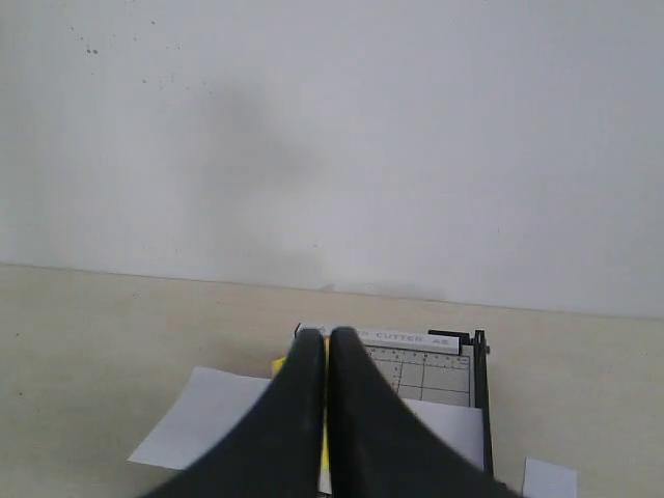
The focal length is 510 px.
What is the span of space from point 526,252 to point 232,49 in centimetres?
41.0

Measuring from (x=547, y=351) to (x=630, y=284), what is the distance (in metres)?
0.13

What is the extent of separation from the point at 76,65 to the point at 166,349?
14.84 inches

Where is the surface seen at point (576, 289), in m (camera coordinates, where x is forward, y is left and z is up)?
(0.594, -0.287, -0.080)

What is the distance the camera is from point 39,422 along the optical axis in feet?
1.63

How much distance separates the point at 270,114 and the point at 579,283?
16.05 inches

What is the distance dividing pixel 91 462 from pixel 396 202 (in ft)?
1.32

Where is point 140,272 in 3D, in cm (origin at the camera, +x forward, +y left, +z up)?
(77.8, 28.1, -7.9)

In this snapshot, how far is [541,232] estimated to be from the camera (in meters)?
0.58

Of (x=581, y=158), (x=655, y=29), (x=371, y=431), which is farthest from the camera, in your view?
(x=581, y=158)

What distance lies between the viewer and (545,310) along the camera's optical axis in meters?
0.61

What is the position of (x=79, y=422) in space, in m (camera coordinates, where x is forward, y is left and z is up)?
(0.494, 0.236, -0.193)

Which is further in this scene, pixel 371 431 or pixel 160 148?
pixel 160 148

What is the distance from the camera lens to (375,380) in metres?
0.09

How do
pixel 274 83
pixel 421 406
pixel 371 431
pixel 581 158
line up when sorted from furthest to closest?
pixel 274 83
pixel 581 158
pixel 421 406
pixel 371 431

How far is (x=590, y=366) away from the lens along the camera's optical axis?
51.9 cm

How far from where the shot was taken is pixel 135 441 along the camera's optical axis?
466 millimetres

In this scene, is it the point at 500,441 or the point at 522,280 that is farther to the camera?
the point at 522,280

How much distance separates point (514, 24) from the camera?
49.7 centimetres

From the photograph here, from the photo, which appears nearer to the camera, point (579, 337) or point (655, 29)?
point (655, 29)

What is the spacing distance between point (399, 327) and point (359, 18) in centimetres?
34.7

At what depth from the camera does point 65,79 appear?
0.67m

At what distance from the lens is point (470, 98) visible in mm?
537
